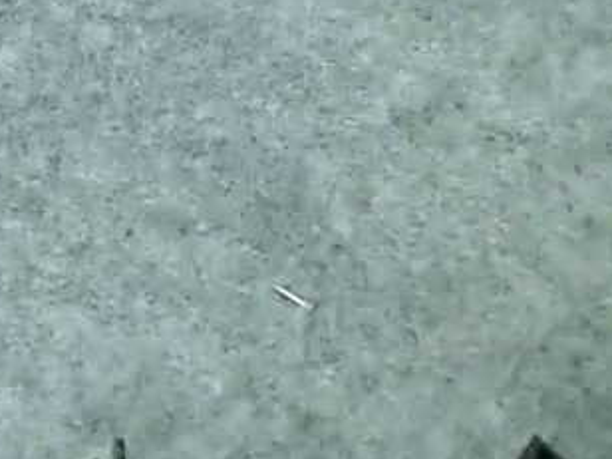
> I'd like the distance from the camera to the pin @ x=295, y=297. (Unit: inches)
6.3
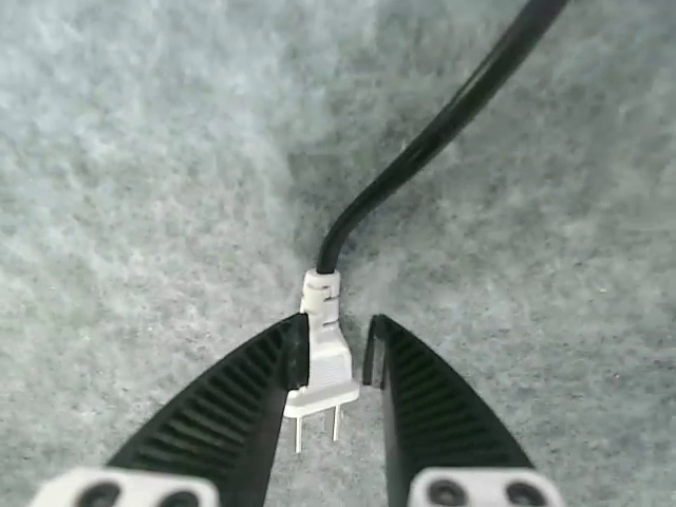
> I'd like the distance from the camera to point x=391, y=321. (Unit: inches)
4.9
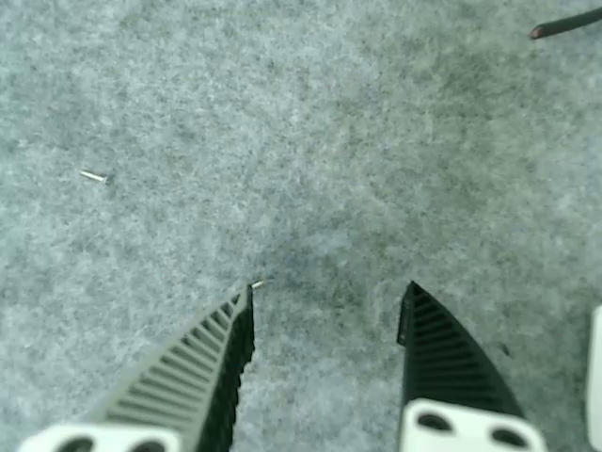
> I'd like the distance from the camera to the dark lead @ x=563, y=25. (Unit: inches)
4.7
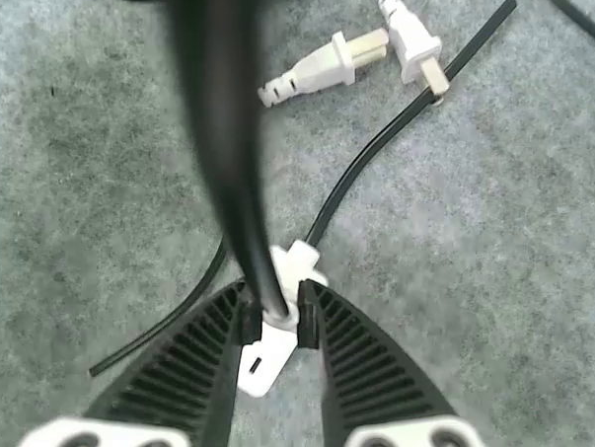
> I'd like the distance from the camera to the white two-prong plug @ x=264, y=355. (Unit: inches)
6.1
